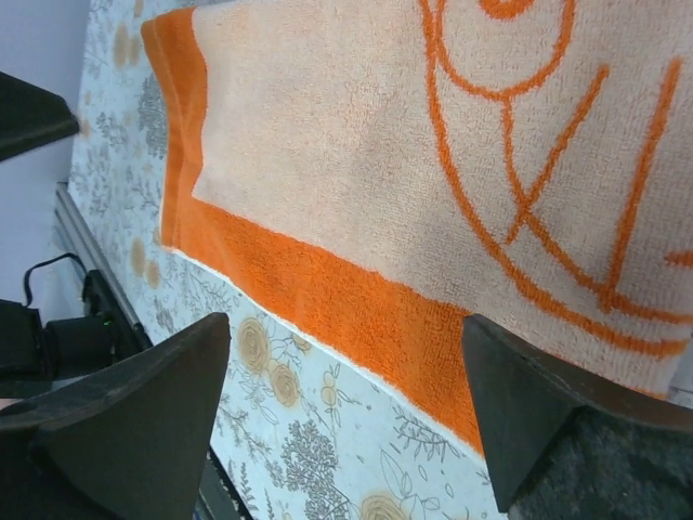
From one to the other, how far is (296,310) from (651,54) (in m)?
0.187

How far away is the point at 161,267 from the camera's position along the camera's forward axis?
1.423ft

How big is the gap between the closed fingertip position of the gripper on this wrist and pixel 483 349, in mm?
44

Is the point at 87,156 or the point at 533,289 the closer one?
the point at 533,289

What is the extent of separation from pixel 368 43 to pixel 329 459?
22.5 centimetres

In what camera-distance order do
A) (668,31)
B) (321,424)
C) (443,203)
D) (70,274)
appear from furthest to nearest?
(70,274), (321,424), (443,203), (668,31)

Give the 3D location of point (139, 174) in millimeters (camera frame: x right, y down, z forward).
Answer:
(-205, -84, 464)

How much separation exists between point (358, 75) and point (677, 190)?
0.139 metres

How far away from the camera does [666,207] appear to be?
0.136 meters

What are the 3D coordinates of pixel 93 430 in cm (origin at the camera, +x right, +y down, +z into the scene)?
(-3.9, 2.6, 7.1)

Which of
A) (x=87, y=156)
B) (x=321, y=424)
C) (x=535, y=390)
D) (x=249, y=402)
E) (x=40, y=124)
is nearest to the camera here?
(x=535, y=390)

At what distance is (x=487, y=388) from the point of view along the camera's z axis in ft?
0.400

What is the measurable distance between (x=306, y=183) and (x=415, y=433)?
13.8cm

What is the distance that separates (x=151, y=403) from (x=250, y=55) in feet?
0.785

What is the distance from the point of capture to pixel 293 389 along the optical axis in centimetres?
29.8

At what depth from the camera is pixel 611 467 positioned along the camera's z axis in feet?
0.213

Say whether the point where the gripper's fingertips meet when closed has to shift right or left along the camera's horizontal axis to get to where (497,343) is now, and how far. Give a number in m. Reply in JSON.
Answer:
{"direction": "right", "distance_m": 0.038}

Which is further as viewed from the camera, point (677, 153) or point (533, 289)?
point (533, 289)

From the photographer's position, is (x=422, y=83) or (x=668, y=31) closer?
(x=668, y=31)

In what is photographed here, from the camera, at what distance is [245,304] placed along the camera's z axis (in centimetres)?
33.5

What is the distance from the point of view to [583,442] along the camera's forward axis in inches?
2.86

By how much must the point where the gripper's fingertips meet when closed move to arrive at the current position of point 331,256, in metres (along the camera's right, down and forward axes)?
(-0.007, -0.021, 0.086)

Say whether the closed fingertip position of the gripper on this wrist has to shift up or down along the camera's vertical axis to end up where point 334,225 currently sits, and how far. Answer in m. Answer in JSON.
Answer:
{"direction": "up", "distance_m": 0.036}

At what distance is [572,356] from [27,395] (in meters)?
0.491

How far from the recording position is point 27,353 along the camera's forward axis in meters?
0.429

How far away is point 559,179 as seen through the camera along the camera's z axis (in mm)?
155

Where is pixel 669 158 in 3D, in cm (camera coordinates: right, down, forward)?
(9.4, -2.9, 13.5)
